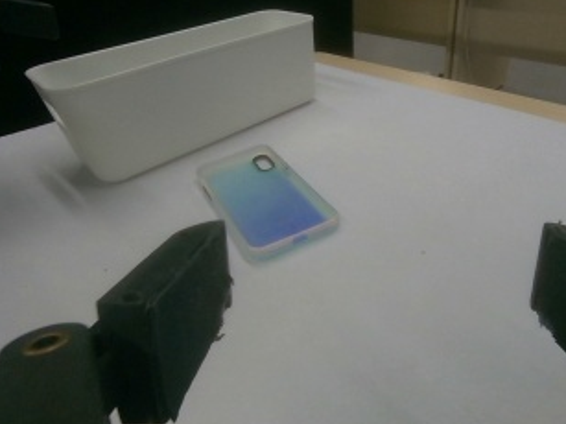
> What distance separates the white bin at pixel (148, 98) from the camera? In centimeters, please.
About 34.8 cm.
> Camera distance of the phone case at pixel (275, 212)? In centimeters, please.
About 32.0 cm.
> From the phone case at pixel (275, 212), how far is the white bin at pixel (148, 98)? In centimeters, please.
About 15.5 cm.
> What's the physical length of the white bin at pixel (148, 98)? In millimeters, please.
About 258 mm.
